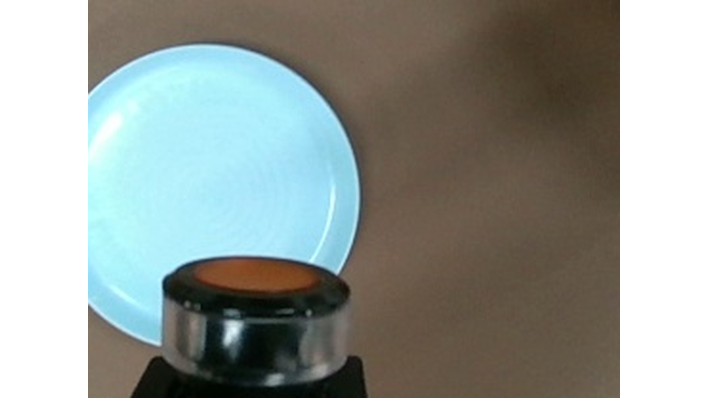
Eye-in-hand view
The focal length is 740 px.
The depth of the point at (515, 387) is 516 millimetres.
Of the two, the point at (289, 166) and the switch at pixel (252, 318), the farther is the point at (289, 166).
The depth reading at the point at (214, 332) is 129 millimetres.
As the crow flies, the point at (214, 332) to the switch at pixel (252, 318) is 7 millimetres.
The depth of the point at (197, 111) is 437 millimetres.
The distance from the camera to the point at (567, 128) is 490 millimetres.
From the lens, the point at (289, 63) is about 448 millimetres away.
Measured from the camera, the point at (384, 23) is 455 millimetres away.
